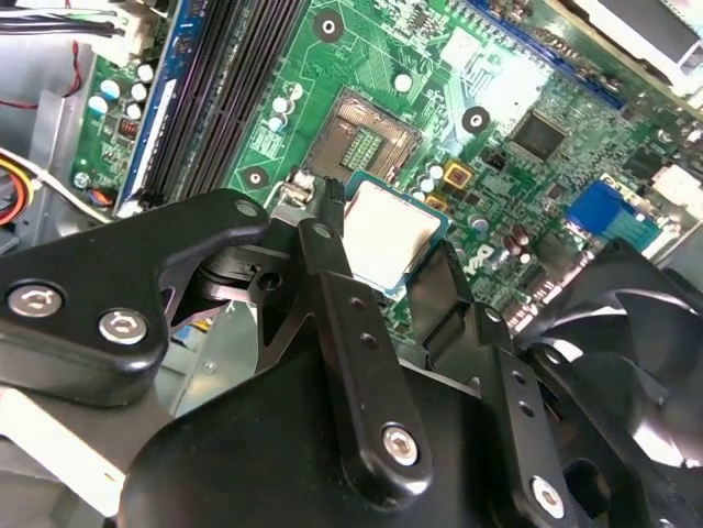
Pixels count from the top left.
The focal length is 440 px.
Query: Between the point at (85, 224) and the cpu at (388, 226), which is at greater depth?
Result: Of the point at (85, 224) and the cpu at (388, 226), the one with the larger depth is the point at (85, 224).
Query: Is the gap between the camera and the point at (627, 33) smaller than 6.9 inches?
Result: Yes.
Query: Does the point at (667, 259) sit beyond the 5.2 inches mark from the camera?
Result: Yes.
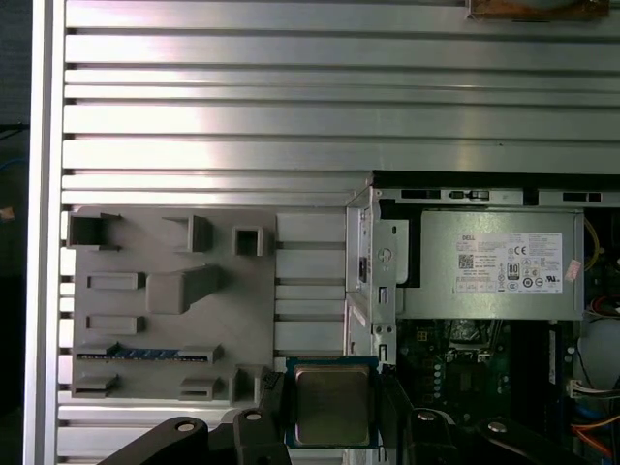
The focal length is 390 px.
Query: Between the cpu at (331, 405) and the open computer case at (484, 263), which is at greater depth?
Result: Of the cpu at (331, 405) and the open computer case at (484, 263), the one with the larger depth is the open computer case.
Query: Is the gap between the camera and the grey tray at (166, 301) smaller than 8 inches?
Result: No.
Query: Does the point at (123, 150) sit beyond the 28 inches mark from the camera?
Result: No.
